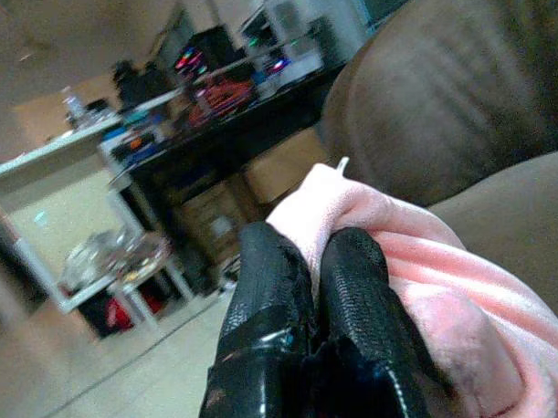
### Range to pixel [479, 169] (centimeters)?
59.9 cm

### Work out how far pixel [528, 193] is from the camera's viewpoint. In centimeters, please.
43.5 cm

### camera to pixel [429, 310] distance pls
In centimeters, please.
7.0 cm

### How far into the scene is pixel [402, 205], counting from the camera (centimeters)?
11.8 cm

### What's the distance from my viewpoint to pixel [504, 280] (centimeters)?
11.6 cm

### Tell me how far into the scene pixel [373, 247] sits, measured from the camera. In centimeters, please.
8.5 cm

### what depth is pixel [438, 154] at
In centimeters, please.
59.0 cm

### What's the spatial distance between pixel [373, 247] and pixel [479, 169] (centimeters)?
60.1 cm

